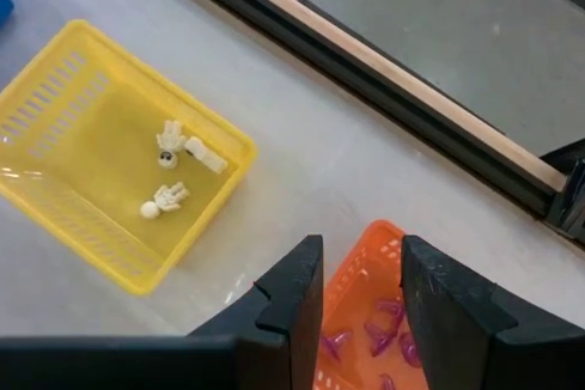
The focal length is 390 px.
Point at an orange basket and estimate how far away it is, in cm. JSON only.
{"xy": [365, 336], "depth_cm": 27.1}
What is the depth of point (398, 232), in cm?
23.1
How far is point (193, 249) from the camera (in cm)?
28.1
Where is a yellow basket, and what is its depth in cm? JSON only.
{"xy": [25, 175], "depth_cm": 25.7}
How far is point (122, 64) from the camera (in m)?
0.268
